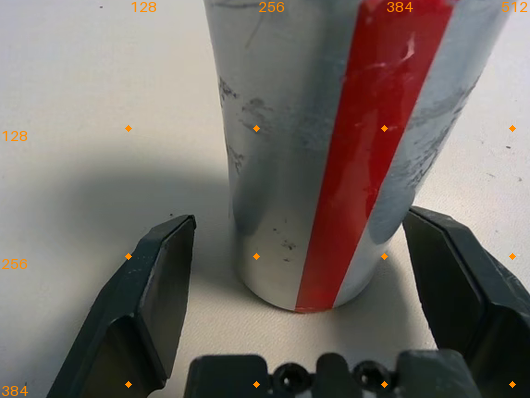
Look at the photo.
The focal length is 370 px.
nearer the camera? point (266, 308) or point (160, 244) point (160, 244)
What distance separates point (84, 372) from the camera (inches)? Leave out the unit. 2.7
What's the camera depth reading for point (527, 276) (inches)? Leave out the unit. 5.2
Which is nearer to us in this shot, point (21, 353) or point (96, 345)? point (96, 345)
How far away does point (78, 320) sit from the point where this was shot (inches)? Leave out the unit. 4.8
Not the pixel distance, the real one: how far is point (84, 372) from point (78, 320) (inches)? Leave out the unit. 2.4
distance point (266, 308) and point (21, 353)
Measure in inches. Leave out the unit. 3.2
